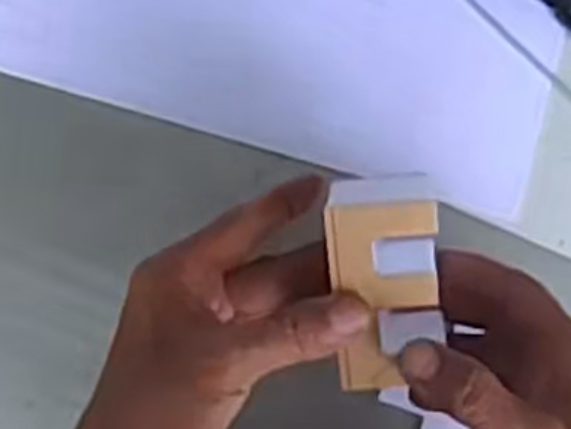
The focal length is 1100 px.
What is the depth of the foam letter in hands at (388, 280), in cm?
48.2
